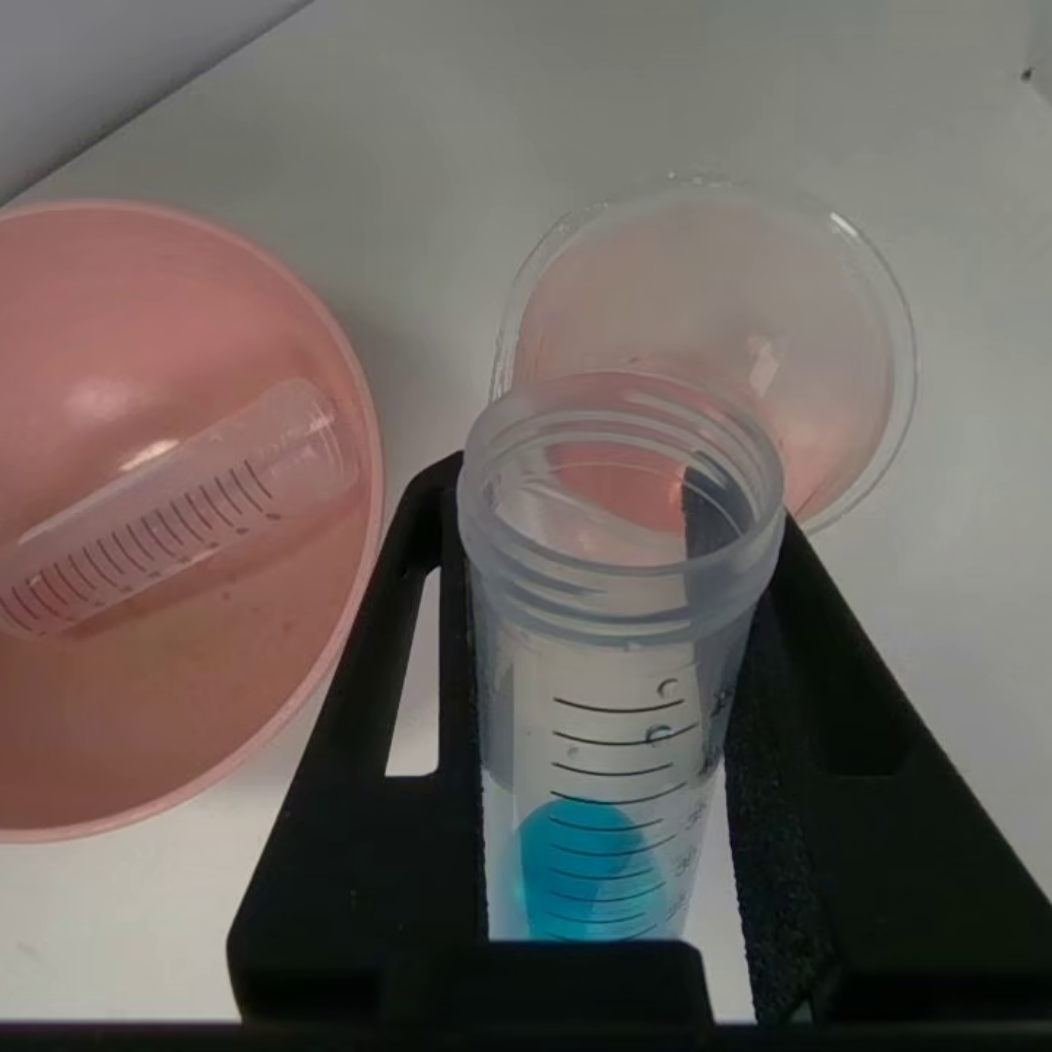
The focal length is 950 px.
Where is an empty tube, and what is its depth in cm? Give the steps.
Pixel: (162, 512)
Edge pixels: (136, 468), (192, 567)
Apparent span = √((192 − 136)² + (567 − 468)²) = 114 px
Actual span ≈ 2.9 cm
Distance from the camera = focal length × actual span ÷ apparent span = 950 × 2.9 ÷ 114 = 24.2 cm
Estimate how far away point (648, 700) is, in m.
0.098
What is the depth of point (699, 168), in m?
0.314
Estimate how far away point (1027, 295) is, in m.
0.299
